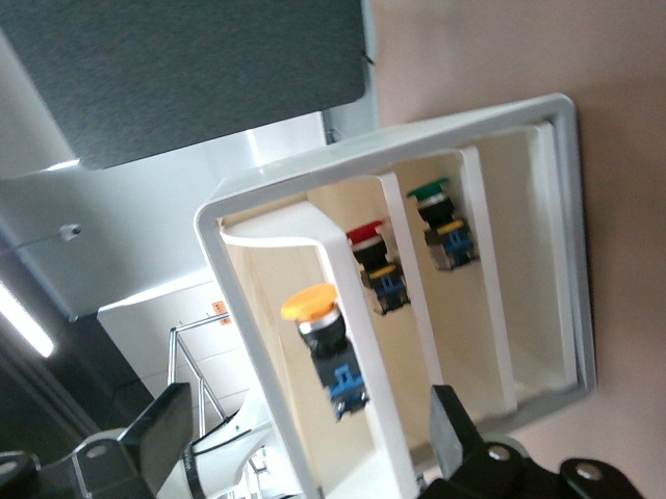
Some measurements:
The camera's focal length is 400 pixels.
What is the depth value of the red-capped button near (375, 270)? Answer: approx. 0.346m
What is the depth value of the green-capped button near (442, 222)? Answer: approx. 0.351m
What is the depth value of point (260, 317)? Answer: approx. 0.323m
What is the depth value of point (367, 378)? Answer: approx. 0.221m
